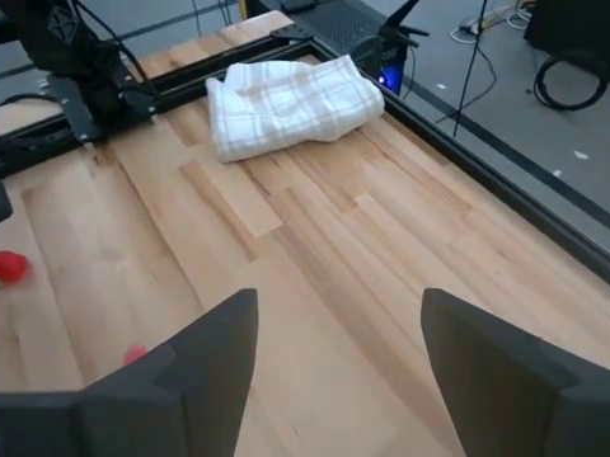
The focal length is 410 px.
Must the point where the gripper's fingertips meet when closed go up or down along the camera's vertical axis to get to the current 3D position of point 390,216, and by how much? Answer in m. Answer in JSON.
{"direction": "up", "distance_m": 0.034}

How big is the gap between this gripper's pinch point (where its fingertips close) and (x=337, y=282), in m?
0.365

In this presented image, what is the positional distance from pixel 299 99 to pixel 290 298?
1.014ft

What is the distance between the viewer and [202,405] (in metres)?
0.064

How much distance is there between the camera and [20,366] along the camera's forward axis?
424 millimetres

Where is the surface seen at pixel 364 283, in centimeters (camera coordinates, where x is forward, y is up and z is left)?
(47.0, -6.3, -6.7)

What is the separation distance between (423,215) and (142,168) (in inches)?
15.67

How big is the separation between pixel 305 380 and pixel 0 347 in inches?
12.96

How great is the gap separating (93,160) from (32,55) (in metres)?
0.152

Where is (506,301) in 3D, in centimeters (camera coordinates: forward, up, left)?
(45.2, -8.1, -22.2)

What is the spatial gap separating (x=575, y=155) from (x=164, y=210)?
1.845 metres

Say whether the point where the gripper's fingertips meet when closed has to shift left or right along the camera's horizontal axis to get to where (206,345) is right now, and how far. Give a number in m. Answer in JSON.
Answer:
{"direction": "left", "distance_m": 0.028}

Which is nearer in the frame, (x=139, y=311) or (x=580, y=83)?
(x=139, y=311)

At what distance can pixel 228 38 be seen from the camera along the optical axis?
79.3 cm

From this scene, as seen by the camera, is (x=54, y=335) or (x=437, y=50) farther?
(x=437, y=50)

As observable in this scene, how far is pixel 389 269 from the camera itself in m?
0.479

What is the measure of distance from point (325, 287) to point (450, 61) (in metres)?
2.180

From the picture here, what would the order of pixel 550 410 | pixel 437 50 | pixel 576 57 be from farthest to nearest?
pixel 437 50 > pixel 576 57 > pixel 550 410

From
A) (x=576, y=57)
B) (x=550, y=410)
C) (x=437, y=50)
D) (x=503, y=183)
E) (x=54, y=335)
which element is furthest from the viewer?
(x=437, y=50)

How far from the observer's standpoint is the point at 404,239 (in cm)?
50.5

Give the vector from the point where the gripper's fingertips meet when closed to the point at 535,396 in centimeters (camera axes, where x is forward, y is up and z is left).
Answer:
(-4.6, -0.7, -2.5)

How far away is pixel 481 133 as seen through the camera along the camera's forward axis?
1878mm

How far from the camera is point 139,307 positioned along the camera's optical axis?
0.461m

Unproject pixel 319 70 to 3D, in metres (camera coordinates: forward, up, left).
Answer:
(0.645, 0.248, -0.023)

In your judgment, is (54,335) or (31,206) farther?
(31,206)

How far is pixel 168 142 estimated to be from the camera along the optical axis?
24.71 inches

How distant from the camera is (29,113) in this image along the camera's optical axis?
674mm
